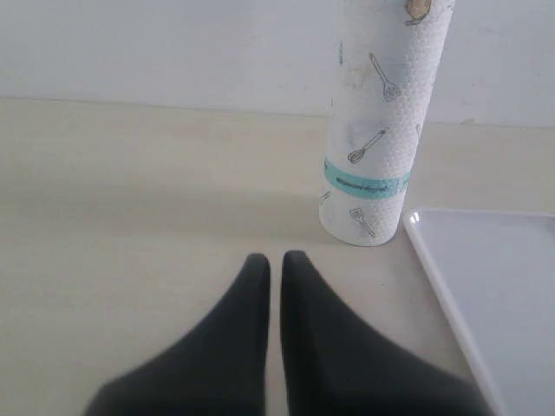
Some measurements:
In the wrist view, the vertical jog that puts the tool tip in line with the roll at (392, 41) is 6.3 cm up.
